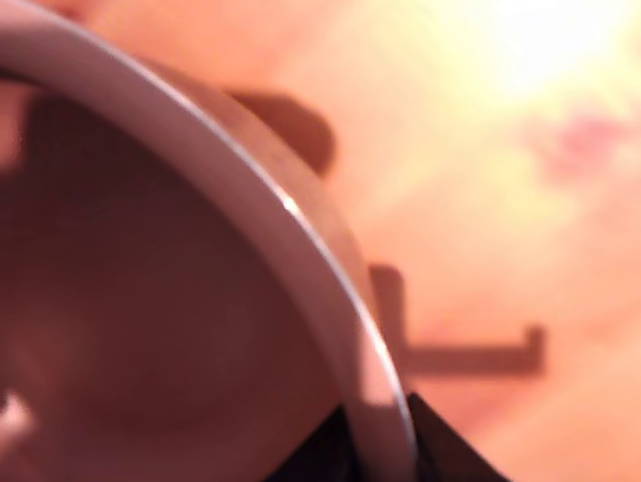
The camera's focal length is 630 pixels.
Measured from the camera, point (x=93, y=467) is 18.6 cm away.
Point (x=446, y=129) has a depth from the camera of 18.2 cm.
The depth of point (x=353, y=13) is 17.4 cm.
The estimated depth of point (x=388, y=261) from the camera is 19.6 cm.
